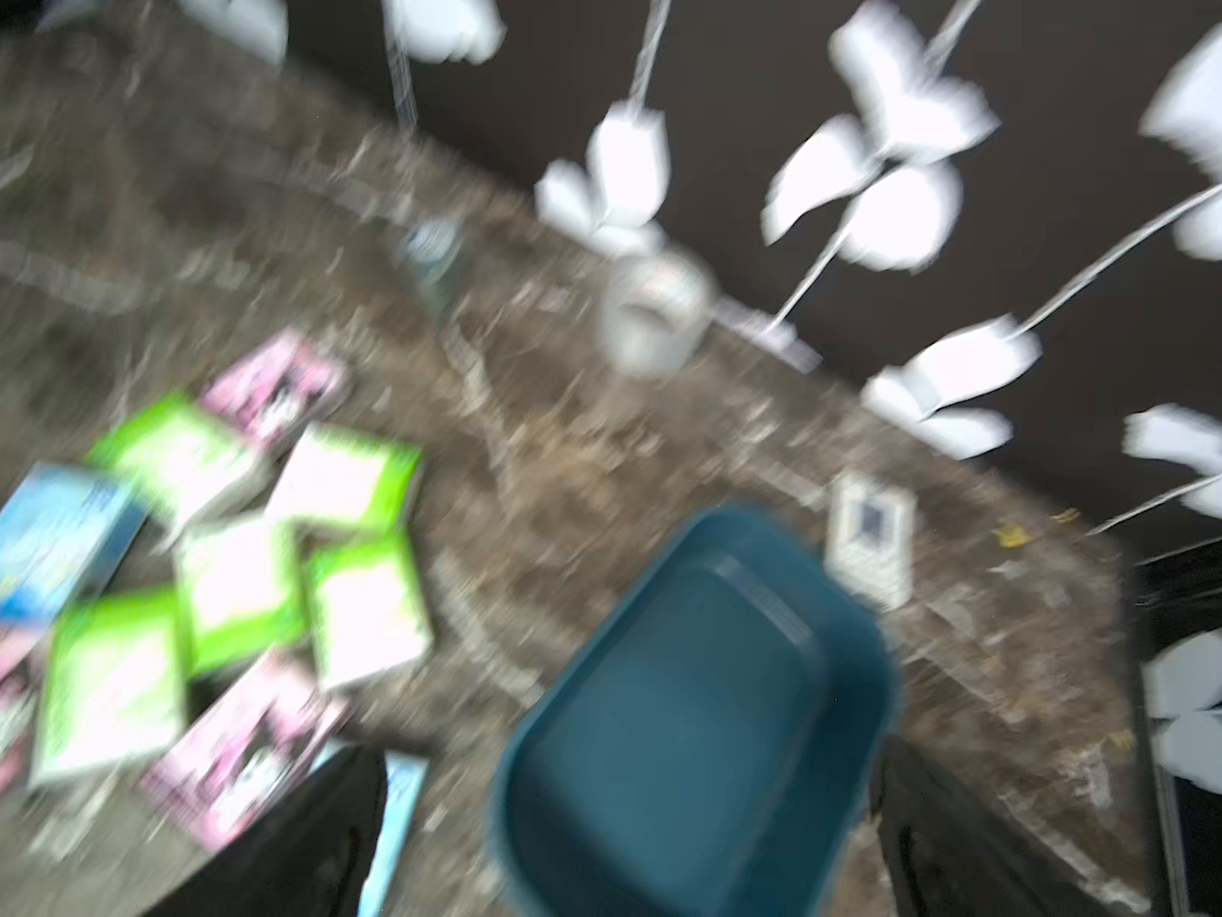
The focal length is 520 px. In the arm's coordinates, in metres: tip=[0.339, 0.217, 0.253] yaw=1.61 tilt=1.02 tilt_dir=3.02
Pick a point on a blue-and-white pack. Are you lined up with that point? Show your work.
Blue-and-white pack: at (46, 555)
Going straight down, the gripper lands at: (524, 788)
Gap right in the picture ≈ -0.258 m
Gap up in the picture ≈ 0.094 m
Picture right, in the arm's axes = (cos(yaw), sin(yaw)) = (cos(1.61), sin(1.61)) = (-0.039, 0.999)
Picture up, in the arm's axes = (-sin(yaw), cos(yaw)) = (-0.999, -0.039)
Move = gap right × picture right + gap up × picture up = -0.258 × (-0.039, 0.999) + 0.094 × (-0.999, -0.039) = (-0.084, -0.261) m
Goal = tip + move = (0.339, 0.217) + (-0.084, -0.261) = (0.255, -0.044) m
Length of the move = √((-0.084)² + (-0.261)²) = 0.274 m
Lined up (within 0.02 m)? 0.274 ≥ 0.02, so no
